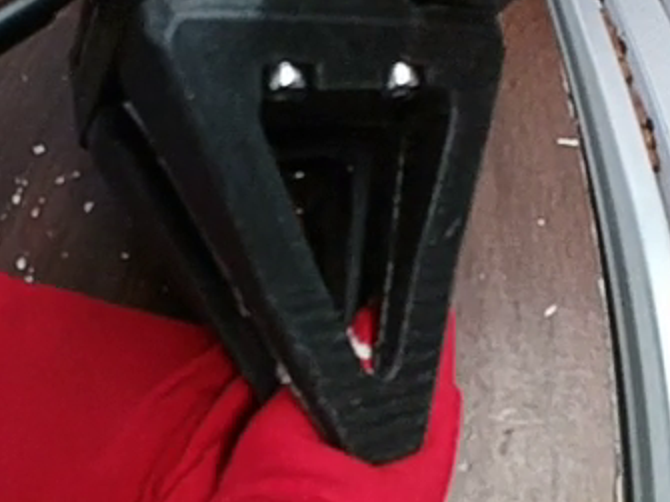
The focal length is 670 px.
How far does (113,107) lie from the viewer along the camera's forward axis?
0.12m

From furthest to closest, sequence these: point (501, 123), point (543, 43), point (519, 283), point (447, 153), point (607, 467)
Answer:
1. point (543, 43)
2. point (501, 123)
3. point (519, 283)
4. point (607, 467)
5. point (447, 153)

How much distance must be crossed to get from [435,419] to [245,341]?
0.04 metres

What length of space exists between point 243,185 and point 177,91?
1.6 cm

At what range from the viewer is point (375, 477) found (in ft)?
0.34

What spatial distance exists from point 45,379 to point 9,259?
39 millimetres

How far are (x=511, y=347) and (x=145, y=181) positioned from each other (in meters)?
0.09

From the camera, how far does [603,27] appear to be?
22.0 cm

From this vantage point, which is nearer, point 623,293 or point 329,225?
point 329,225

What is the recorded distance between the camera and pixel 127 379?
0.13 meters

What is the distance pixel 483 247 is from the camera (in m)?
0.16

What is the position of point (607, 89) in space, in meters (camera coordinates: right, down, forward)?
(0.088, -0.051, 0.200)

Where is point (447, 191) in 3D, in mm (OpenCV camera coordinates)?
(19, -10, 110)

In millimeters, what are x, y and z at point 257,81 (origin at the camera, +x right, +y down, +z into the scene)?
(-11, -24, 91)

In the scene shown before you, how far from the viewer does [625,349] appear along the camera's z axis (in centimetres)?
15.0

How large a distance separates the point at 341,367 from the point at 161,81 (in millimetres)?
50

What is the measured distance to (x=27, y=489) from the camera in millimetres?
119

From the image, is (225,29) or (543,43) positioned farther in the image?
(543,43)

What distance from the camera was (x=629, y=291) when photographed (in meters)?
0.16

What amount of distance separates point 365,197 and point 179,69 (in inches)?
1.70

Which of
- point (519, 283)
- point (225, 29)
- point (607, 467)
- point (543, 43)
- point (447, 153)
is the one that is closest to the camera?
point (225, 29)

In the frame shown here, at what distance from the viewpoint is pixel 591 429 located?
136 millimetres

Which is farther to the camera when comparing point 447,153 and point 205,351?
point 205,351
